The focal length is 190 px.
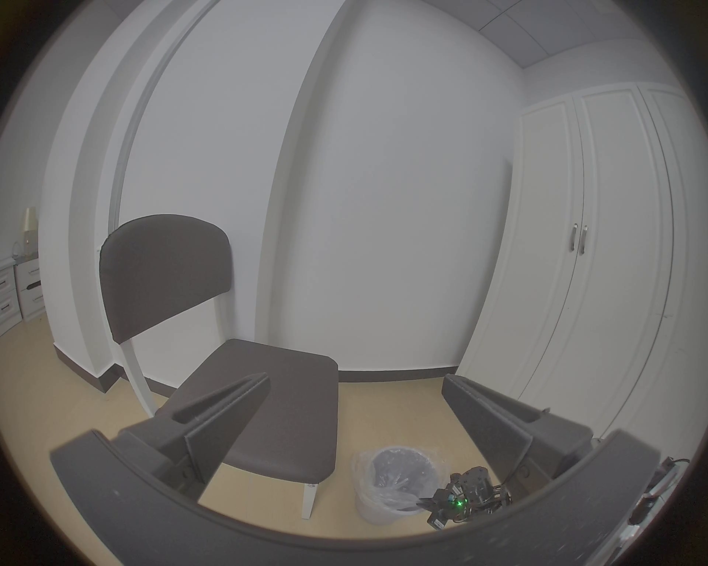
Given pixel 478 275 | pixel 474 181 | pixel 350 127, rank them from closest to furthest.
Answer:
1. pixel 350 127
2. pixel 474 181
3. pixel 478 275

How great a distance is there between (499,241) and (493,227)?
0.11 metres

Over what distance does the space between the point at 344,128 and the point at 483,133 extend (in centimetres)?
90.4

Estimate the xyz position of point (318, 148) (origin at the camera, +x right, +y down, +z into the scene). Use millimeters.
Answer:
(-157, -598, 728)

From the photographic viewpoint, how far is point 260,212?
0.51 m

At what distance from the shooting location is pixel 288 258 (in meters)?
0.83

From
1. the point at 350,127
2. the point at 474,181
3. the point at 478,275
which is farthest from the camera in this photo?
the point at 478,275

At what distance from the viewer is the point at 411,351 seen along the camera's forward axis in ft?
3.70

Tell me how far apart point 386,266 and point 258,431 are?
2.726 feet

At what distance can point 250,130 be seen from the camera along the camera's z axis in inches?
17.03

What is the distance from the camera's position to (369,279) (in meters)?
0.94

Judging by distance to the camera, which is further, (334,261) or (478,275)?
(478,275)

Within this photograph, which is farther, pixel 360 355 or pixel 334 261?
pixel 360 355

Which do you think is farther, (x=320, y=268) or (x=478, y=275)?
(x=478, y=275)

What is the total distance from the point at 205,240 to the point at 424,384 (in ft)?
4.58

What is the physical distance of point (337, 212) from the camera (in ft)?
2.70

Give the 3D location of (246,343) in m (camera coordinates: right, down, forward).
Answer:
(-0.341, 0.192, 0.545)

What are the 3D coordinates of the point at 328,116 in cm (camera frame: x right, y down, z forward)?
(-11.8, -76.3, 69.1)

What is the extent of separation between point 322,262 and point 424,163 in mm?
722

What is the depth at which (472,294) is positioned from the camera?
1.13m

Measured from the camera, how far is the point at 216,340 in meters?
0.54

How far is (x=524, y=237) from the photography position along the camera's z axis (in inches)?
27.07

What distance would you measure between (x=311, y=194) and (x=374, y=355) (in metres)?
0.91
